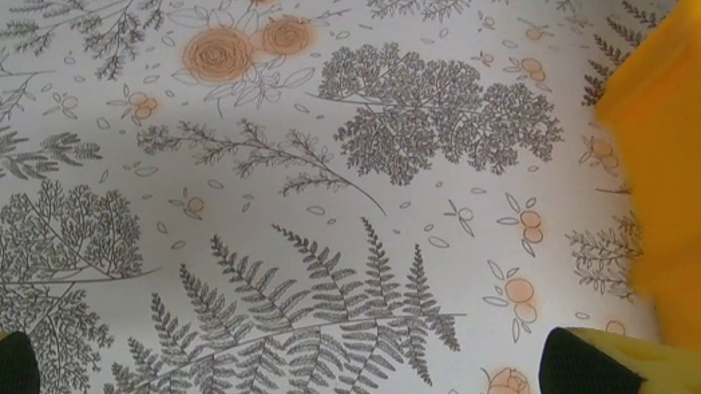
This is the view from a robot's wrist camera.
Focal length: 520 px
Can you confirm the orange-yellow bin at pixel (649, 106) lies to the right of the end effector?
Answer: Yes.
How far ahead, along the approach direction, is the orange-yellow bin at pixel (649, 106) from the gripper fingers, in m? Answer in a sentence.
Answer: Looking down the gripper's axis, the fingertips are behind the orange-yellow bin at pixel (649, 106) by 0.16 meters.
